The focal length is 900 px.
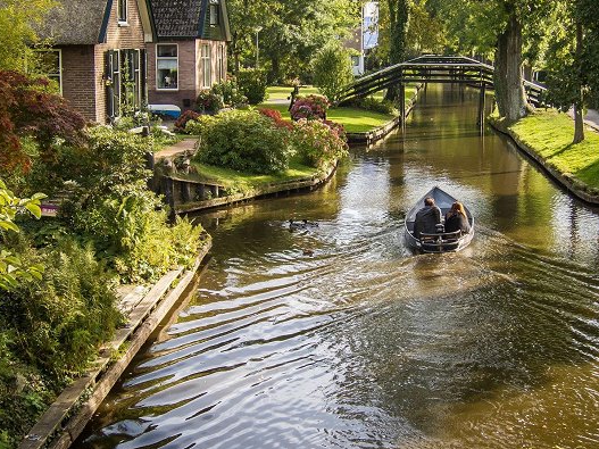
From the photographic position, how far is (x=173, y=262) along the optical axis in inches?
783

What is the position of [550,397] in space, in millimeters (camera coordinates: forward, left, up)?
(13505, -3786, -2605)

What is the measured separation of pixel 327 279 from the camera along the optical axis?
64.7ft

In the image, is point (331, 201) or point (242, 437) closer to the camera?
point (242, 437)

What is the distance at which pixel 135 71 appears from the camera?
36647 mm

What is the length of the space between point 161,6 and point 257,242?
2492 cm

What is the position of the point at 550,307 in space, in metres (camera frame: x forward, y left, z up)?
(17.76, -4.99, -1.65)

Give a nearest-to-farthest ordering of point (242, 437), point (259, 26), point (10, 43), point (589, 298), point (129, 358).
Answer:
1. point (242, 437)
2. point (129, 358)
3. point (589, 298)
4. point (10, 43)
5. point (259, 26)

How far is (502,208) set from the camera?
27.8m

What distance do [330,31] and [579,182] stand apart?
40.3 metres

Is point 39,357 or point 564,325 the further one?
point 564,325

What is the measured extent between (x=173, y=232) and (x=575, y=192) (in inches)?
599

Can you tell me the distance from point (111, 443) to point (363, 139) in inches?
1352

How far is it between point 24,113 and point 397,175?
18992 millimetres

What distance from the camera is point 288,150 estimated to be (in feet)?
106

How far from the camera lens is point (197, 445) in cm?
1226

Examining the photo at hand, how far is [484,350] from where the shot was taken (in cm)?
1537

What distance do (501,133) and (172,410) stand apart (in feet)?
130

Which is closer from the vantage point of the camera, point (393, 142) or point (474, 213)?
point (474, 213)

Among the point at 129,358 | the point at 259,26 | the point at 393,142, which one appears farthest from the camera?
the point at 259,26

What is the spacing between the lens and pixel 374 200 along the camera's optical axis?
95.9 feet

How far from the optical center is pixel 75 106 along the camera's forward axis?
32051mm

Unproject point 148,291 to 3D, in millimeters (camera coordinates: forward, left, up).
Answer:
(17628, 2928, -1299)
